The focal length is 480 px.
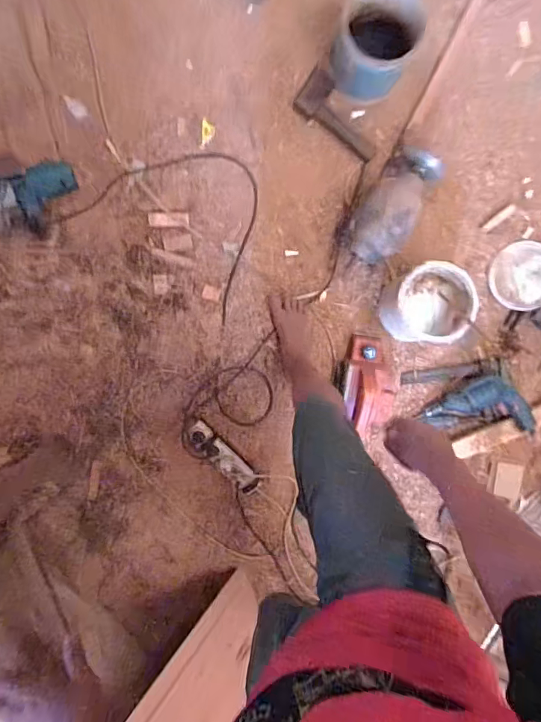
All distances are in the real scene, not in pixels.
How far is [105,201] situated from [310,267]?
0.600 meters

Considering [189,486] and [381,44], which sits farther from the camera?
[189,486]

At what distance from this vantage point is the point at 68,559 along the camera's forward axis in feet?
4.710

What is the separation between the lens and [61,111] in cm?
136.4

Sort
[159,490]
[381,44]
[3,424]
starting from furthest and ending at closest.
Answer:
[159,490]
[3,424]
[381,44]

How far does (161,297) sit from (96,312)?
0.195m

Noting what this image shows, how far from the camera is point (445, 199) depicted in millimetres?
1350

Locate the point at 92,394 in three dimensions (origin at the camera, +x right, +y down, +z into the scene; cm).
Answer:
(-51.6, 9.9, 137.5)

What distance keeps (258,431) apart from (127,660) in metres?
0.797

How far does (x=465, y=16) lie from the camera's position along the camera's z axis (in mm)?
1335

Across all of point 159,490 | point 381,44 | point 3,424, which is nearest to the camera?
point 381,44

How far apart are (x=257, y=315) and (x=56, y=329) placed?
1.887ft

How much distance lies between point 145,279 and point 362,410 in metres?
0.691

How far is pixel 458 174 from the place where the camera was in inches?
54.02

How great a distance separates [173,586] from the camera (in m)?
1.464

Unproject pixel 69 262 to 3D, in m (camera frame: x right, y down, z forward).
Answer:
(-0.562, -0.272, 1.339)

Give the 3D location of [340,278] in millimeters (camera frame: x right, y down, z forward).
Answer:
(196, -228, 1342)

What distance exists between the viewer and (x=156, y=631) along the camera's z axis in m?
1.431

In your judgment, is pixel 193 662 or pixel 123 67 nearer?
pixel 193 662

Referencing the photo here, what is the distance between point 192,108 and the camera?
133.5 centimetres

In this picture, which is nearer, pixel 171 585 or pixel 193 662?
pixel 193 662

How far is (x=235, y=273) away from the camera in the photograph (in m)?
1.348

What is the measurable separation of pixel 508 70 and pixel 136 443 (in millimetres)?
1466
